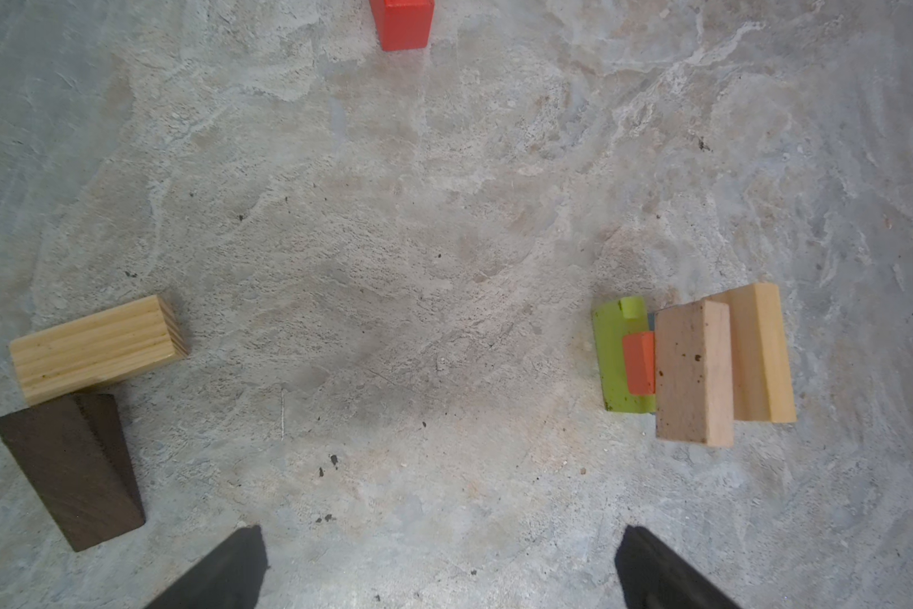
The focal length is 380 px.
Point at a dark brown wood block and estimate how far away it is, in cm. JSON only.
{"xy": [62, 437], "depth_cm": 15.9}
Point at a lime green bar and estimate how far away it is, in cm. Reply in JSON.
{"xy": [620, 317], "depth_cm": 21.4}
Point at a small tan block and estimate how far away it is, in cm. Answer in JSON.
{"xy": [695, 404], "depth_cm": 16.6}
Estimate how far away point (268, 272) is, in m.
0.205
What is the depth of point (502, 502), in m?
0.212
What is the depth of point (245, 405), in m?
0.194
